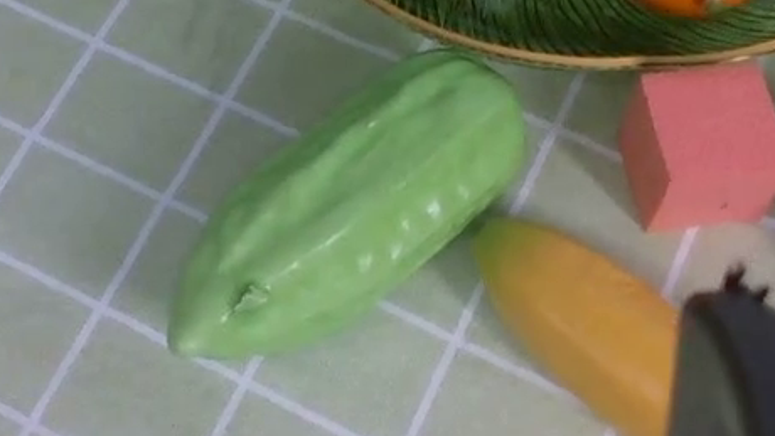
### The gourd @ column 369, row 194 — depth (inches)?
Estimated at 16.4 in.

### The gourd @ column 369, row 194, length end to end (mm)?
My estimate is 120 mm.

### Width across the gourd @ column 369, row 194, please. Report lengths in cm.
It measures about 4.8 cm.

